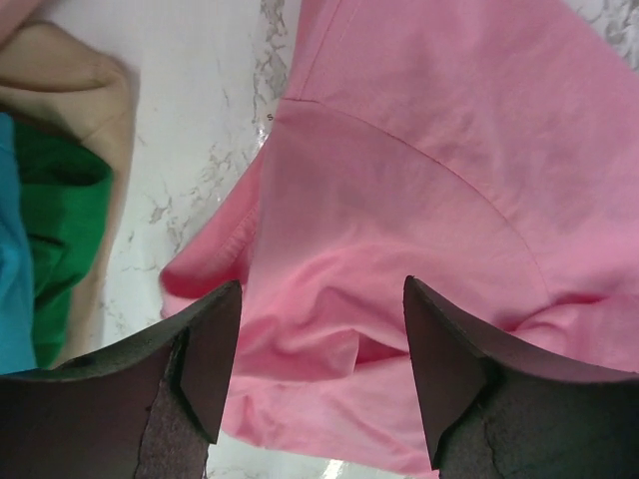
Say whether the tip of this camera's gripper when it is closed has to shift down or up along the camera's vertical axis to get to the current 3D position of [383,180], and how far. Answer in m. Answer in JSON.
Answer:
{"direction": "up", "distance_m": 0.049}

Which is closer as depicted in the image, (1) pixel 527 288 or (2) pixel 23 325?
(2) pixel 23 325

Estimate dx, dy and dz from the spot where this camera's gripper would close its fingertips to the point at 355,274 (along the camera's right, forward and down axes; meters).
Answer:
(0.019, 0.066, 0.000)

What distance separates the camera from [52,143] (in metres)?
0.182

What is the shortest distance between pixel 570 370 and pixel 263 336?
17.1cm

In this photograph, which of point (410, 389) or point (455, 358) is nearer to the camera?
point (455, 358)

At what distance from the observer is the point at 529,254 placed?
20.6 centimetres

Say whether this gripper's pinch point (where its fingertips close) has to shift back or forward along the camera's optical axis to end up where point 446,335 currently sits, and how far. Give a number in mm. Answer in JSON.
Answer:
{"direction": "back", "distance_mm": 52}

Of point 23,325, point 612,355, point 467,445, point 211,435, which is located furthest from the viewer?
point 612,355

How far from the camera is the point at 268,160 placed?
0.192 m

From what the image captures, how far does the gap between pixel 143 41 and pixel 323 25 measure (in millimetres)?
84

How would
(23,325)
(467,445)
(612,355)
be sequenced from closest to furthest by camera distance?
(467,445)
(23,325)
(612,355)

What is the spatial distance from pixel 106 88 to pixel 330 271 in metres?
0.138

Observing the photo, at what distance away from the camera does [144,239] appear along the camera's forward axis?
216 mm

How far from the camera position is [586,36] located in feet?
0.557

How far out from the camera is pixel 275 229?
0.653 feet

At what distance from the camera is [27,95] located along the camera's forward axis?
0.173 meters

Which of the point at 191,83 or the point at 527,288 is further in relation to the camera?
the point at 527,288

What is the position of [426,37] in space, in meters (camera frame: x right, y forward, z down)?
(0.045, 0.173, -0.091)

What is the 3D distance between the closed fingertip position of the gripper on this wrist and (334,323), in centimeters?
6.8

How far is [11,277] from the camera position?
0.167m

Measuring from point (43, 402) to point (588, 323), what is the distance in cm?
24.8

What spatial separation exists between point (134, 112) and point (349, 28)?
11.2cm

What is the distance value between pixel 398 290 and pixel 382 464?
0.134 meters

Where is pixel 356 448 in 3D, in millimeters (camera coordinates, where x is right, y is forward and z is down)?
(21, 261, 139)

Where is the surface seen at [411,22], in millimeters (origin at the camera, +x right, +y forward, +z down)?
(38, 172, -97)

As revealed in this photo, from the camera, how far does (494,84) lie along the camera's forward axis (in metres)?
0.179
